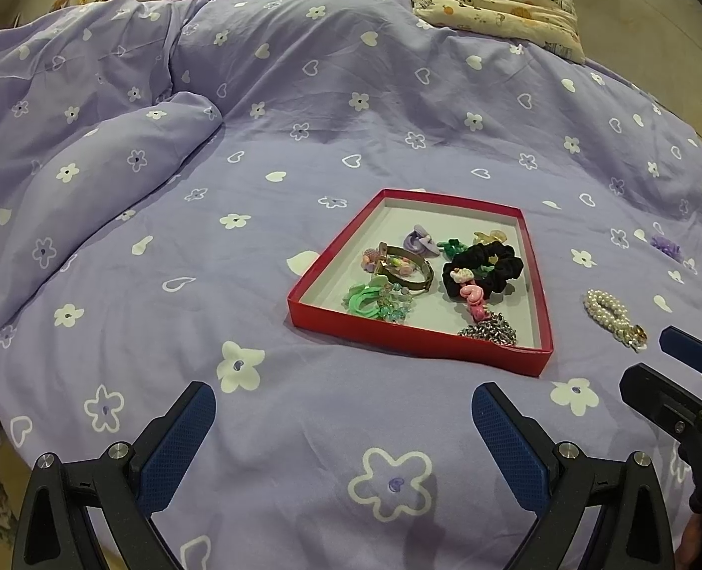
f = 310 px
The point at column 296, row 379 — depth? 205 millimeters
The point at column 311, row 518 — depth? 122 millimeters
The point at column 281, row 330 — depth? 248 millimeters
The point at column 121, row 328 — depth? 236 millimeters
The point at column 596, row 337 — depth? 222 millimeters
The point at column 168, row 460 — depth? 64 millimeters
